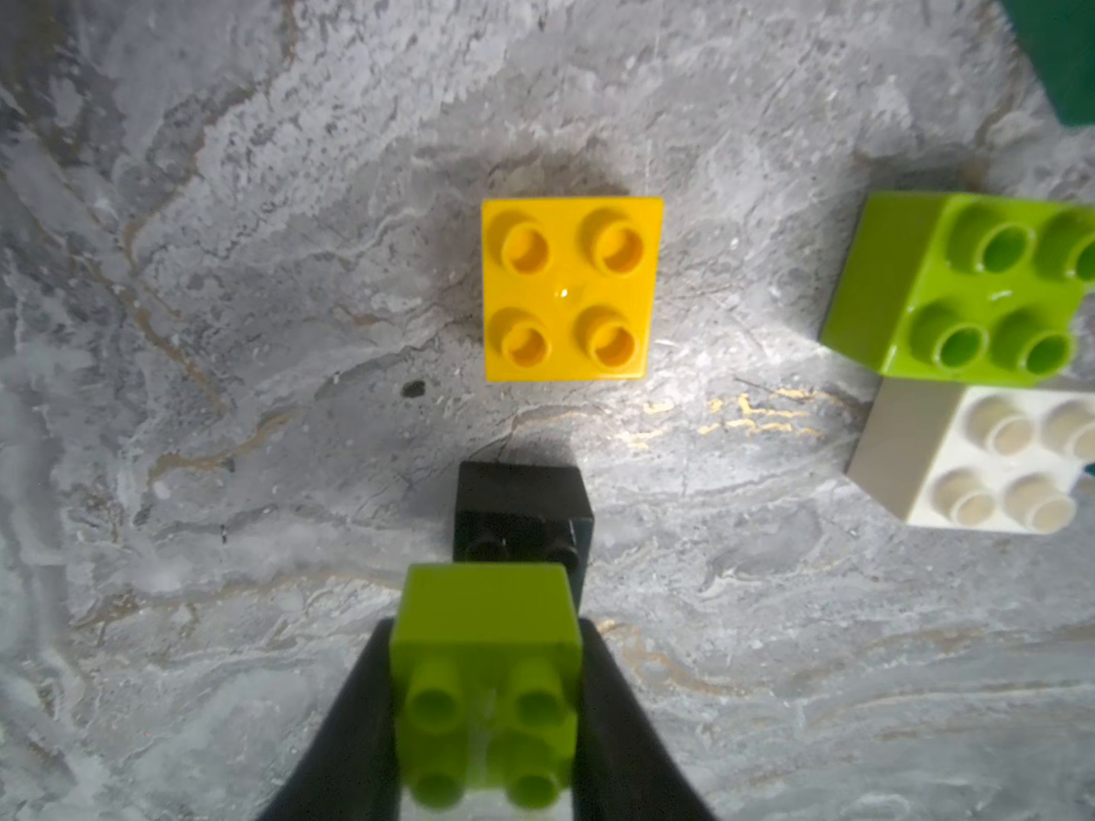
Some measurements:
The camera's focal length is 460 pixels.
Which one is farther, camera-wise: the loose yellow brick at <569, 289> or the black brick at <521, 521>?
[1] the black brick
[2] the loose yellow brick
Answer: 1
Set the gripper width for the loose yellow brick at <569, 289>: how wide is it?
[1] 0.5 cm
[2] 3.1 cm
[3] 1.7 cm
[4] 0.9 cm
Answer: 2
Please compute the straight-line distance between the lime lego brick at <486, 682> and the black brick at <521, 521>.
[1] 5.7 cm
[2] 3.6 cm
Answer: 2
